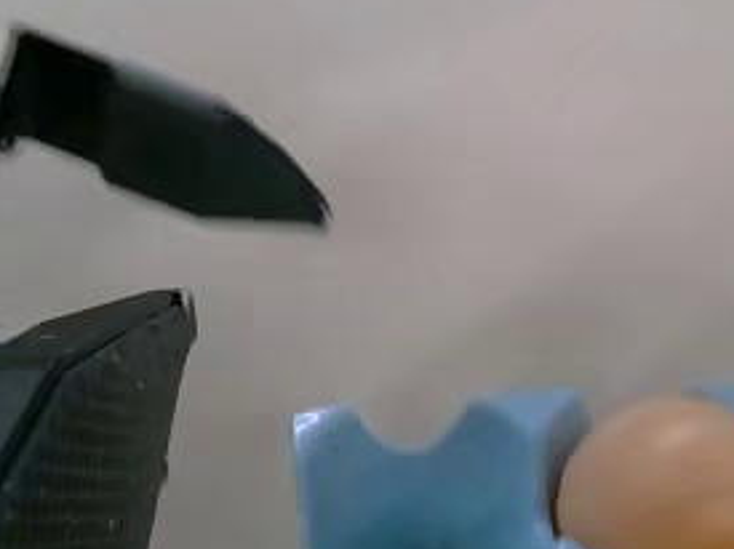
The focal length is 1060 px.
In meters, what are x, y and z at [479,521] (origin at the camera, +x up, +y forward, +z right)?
(-0.048, 0.206, 0.022)

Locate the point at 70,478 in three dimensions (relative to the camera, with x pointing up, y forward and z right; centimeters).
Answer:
(-1.4, 7.7, -2.0)

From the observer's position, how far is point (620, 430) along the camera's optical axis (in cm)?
20.4

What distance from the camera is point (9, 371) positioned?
8.0 centimetres

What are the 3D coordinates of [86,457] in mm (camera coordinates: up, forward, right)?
(-13, 80, -20)

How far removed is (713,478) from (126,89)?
0.448 ft

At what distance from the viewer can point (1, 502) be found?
0.068 meters

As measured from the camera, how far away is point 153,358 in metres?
0.096

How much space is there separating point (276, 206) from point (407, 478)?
0.062m

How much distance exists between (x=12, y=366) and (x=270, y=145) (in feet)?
0.471

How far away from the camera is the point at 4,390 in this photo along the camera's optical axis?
7.7 cm

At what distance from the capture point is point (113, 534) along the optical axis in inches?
3.35

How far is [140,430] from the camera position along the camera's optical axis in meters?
0.092

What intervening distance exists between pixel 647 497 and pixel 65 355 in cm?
13.8

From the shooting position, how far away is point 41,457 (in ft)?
0.239

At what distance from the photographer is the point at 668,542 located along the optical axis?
187mm
